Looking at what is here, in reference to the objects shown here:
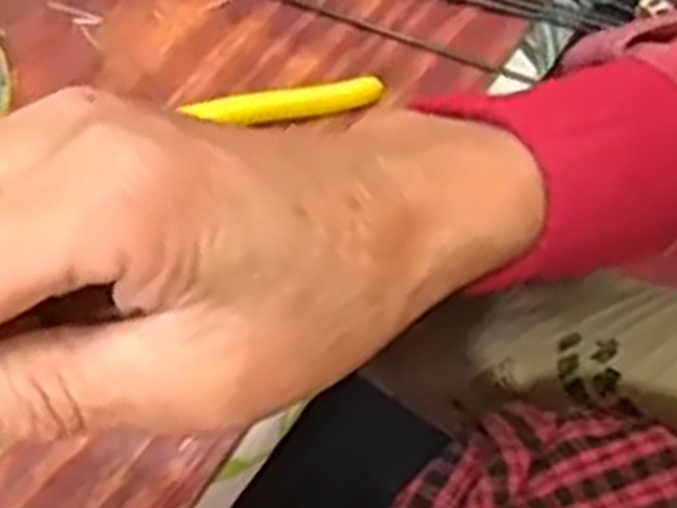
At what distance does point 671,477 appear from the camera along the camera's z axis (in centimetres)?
60.0

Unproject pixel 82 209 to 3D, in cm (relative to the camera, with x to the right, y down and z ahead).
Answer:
(-4.5, -0.8, 20.3)

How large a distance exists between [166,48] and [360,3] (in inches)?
3.68

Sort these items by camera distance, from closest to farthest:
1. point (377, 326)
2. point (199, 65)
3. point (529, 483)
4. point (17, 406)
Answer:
point (17, 406)
point (377, 326)
point (199, 65)
point (529, 483)

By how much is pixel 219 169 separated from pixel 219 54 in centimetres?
31.8

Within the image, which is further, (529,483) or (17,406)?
(529,483)

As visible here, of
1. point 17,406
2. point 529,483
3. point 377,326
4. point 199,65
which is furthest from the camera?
point 529,483

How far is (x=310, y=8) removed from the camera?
0.546 metres

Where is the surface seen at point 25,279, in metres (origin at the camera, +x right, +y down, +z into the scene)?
(-0.055, 0.005, 0.203)

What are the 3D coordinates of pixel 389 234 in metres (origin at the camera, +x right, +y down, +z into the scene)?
(0.010, -0.004, 0.245)

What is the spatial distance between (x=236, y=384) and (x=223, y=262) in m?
0.024

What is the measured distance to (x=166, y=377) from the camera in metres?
0.222

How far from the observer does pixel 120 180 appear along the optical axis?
0.675ft

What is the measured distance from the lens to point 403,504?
23.03 inches

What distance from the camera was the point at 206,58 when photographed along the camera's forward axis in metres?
0.528

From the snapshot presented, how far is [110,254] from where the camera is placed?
0.681 feet

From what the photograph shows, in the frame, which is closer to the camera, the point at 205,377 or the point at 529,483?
the point at 205,377

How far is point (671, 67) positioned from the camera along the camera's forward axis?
309mm

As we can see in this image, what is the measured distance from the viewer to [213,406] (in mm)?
224

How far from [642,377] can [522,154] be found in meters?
0.628

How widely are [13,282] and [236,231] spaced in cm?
4.3

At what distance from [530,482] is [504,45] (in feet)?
0.709
